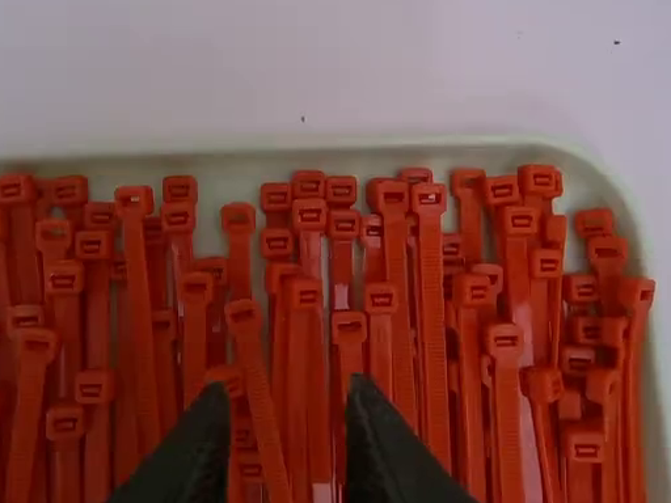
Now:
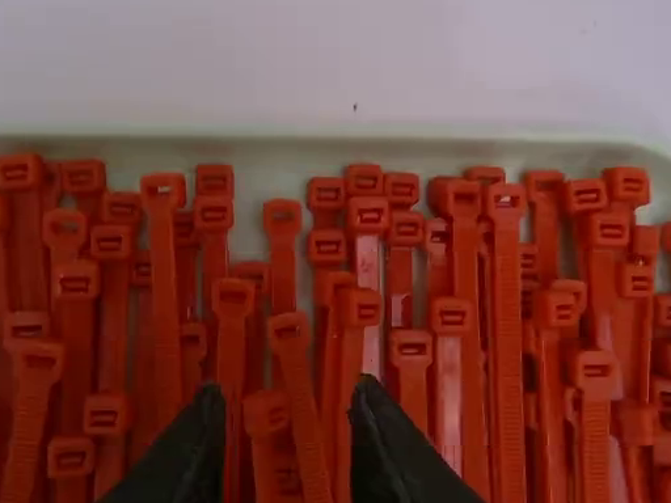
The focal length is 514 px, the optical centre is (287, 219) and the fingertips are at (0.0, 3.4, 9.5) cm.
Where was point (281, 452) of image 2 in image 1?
[240, 416]
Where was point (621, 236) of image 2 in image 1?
[530, 225]
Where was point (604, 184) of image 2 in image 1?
[517, 180]
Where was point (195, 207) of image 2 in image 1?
[162, 213]
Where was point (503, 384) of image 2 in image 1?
[429, 356]
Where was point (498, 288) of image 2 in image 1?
[423, 274]
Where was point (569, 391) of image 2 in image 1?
[485, 359]
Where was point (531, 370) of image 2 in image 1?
[453, 342]
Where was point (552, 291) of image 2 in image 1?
[470, 274]
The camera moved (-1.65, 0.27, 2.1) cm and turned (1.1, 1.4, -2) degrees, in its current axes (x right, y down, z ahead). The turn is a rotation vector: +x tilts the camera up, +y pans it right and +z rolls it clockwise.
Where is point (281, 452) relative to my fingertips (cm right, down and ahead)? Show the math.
Match in image 1: (240, 416)
Lens distortion: small
Without the rotation = (240, 416) rotated by (-1.1, -1.4, 2) degrees = (220, 426)
Disparity in x = 220 - 281 = -61 px
Pixels from centre = 220 - 287 = -67 px
Depth = (focal length × move right - pixels from centre × move ahead) / disparity = (514 × (-1.65) - (-67) × 2.1) / (-61) = (-848.1 - (-140.7)) / (-61) = -707.4 / (-61) = 11.6 cm
Right of the camera = (x - centre x) × depth / focal length = (281 - 287) × 11.6 / 514 = -0.1 cm
Down from the camera = (y - centre y) × depth / focal length = (452 - 219) × 11.6 / 514 = 5.3 cm
Offset = (right, down, depth) - fingertips = (-0.1, 5.3, 11.6) - (0.0, 3.4, 9.5) = (-0.1, 1.9, 2.1) cm
Would the fingertips close on that exact spot? no
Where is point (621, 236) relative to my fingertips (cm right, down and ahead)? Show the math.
Match in image 1: (530, 225)
Lens distortion: small
Without the rotation = (530, 225) rotated by (-1.1, -1.4, 2) degrees = (514, 243)
Disparity in x = 514 - 621 = -107 px
Pixels from centre = 514 - 287 = 227 px
Depth = (focal length × move right - pixels from centre × move ahead) / disparity = (514 × (-1.65) - 227 × 2.1) / (-107) = (-848.1 - 476.7) / (-107) = -1324.8 / (-107) = 12.4 cm
Right of the camera = (x - centre x) × depth / focal length = (621 - 287) × 12.4 / 514 = 8.1 cm
Down from the camera = (y - centre y) × depth / focal length = (236 - 219) × 12.4 / 514 = 0.4 cm
Offset = (right, down, depth) - fingertips = (8.1, 0.4, 12.4) - (0.0, 3.4, 9.5) = (8.1, -3.0, 2.9) cm
Would the fingertips close on that exact spot? no
